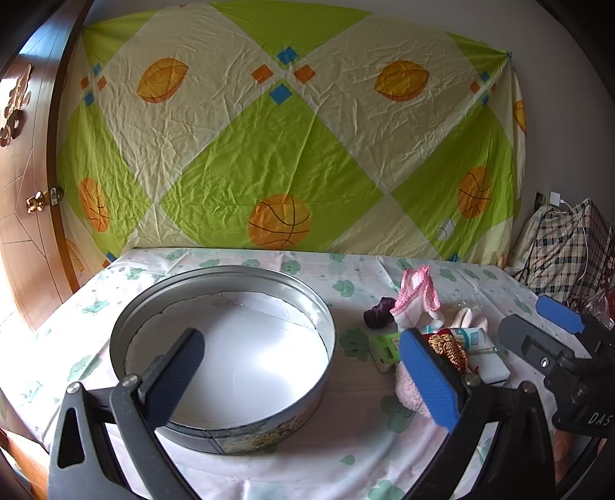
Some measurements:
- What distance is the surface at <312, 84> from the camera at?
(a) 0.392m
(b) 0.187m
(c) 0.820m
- a
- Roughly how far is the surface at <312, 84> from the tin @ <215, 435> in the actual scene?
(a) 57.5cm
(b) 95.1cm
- a
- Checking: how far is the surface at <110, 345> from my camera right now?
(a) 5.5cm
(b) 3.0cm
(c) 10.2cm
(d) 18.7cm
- d
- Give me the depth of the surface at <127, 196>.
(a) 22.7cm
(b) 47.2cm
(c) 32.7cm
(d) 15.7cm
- b
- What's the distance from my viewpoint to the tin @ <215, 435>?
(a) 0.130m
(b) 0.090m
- a
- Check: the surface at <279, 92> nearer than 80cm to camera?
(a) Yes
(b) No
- a
